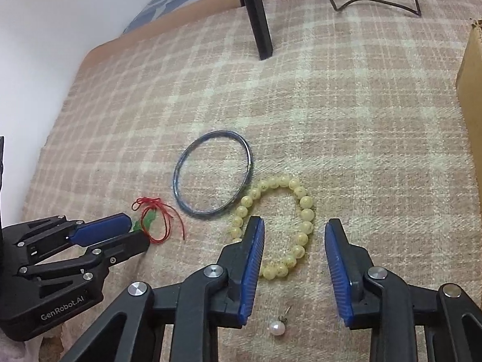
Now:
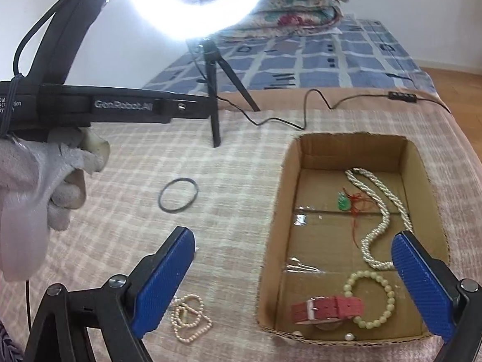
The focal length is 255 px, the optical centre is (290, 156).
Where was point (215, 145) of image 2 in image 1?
[265, 54]
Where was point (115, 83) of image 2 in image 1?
[100, 19]
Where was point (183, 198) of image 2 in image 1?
[225, 181]
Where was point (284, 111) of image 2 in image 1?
out of view
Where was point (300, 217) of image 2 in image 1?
out of view
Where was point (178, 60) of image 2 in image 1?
out of view
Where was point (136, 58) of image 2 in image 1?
out of view
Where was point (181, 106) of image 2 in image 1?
moved
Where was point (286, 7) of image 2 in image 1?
out of view
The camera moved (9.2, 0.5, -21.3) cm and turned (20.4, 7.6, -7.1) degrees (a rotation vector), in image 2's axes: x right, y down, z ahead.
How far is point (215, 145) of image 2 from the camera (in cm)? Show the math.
In image 1: (265, 54)
Lens distortion: too large to triangulate
Depth ≈ 46.2 cm
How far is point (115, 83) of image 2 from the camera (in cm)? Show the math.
In image 1: (100, 19)
Lens distortion: too large to triangulate
Depth ≈ 69.9 cm
